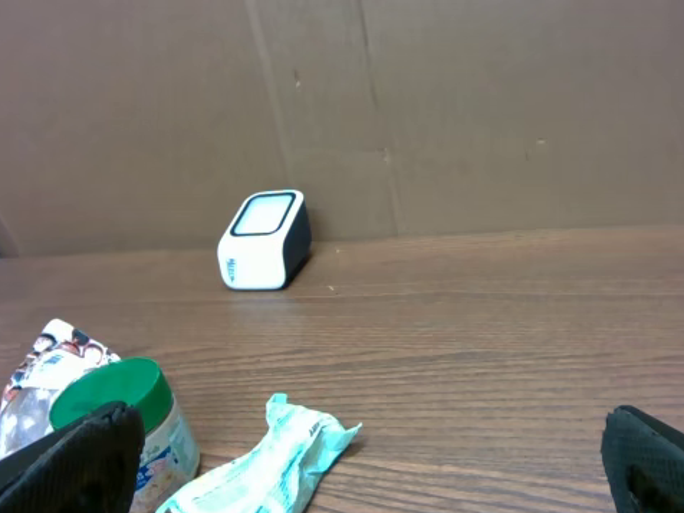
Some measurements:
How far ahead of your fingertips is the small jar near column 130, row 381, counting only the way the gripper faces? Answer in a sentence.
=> Looking down the gripper's axis, the fingertips are behind the small jar near column 130, row 381 by 6.5 in.
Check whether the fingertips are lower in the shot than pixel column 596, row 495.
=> No.
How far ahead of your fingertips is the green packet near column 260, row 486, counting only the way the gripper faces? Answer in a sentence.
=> Looking down the gripper's axis, the fingertips are behind the green packet near column 260, row 486 by 4.8 in.
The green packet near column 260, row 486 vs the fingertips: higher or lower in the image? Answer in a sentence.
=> In the image, the green packet near column 260, row 486 appears lower than the fingertips.
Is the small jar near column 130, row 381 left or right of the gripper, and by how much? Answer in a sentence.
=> The left-right offset of the small jar near column 130, row 381 with respect to the end effector is 6.5 in to the left.
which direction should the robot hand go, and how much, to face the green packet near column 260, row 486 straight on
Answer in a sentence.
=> Depth aside, aligning with the green packet near column 260, row 486 needs a move of 2.9 in to the left and 6.6 in down.
